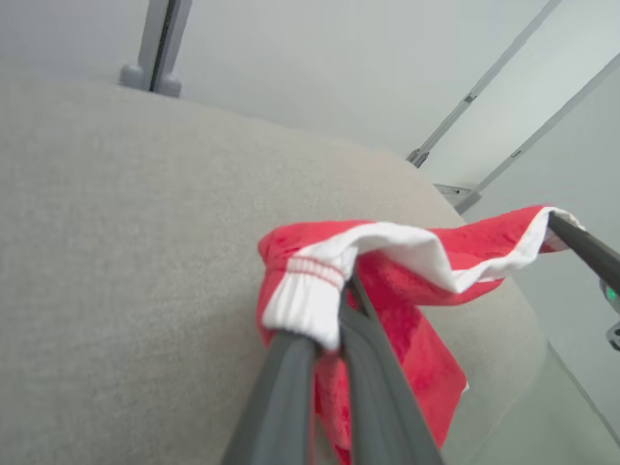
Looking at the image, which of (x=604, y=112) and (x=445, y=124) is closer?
(x=604, y=112)

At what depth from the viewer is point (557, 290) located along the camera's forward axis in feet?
3.136

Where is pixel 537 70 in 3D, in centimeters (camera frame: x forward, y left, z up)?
(99.6, -75.7, 54.4)

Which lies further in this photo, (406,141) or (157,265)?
(406,141)

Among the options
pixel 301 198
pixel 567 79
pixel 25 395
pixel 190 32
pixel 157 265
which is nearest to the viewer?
pixel 25 395

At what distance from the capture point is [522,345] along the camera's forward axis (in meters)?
0.459

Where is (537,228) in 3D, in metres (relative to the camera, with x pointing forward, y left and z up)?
(0.206, -0.158, 0.003)

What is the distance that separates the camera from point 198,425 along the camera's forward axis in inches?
7.38

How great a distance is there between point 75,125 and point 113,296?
0.640 ft

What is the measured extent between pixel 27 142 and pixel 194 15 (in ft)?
1.551

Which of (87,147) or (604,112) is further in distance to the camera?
(604,112)

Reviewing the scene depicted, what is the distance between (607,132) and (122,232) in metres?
1.213

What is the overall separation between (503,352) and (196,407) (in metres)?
0.414

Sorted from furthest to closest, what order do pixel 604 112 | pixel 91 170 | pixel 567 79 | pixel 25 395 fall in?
pixel 567 79 > pixel 604 112 > pixel 91 170 > pixel 25 395

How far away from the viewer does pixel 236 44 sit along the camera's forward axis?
27.25 inches

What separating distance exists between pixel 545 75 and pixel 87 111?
1.274m

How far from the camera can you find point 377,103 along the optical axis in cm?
100.4

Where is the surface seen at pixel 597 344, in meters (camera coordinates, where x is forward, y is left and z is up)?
(0.872, -0.894, -0.348)

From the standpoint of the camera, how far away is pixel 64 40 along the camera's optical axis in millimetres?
559

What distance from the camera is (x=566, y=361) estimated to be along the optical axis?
94.8cm

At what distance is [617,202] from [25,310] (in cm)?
123.0

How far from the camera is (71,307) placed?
7.73 inches

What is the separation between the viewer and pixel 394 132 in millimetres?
1148
